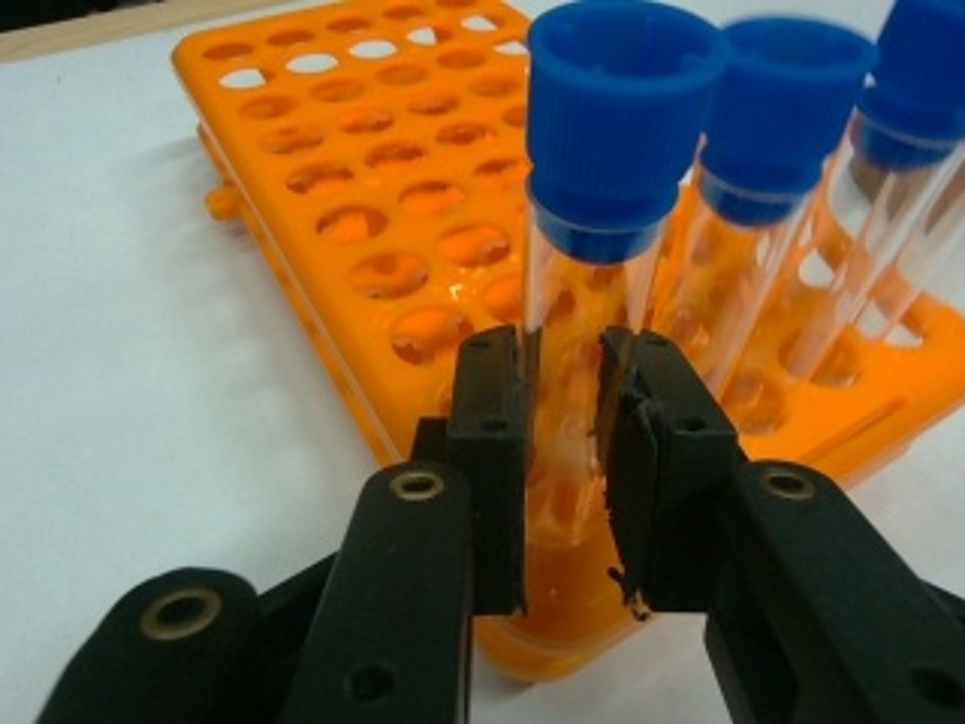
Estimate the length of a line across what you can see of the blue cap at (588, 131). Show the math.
Real size ~ 1.4 cm
Opposite edges: (529, 131), (698, 131)
Size in the image = 698 - 529 = 169 px
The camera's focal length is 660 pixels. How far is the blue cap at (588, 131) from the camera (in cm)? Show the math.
Depth = focal length * real size / size in the image = 660 * 1.4 / 169 = 5.5 cm
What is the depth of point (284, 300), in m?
0.216
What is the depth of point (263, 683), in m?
0.061
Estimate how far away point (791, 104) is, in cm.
7.3
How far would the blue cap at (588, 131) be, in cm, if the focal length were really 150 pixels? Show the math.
Depth = focal length * real size / size in the image = 150 * 1.4 / 169 = 1.2 cm
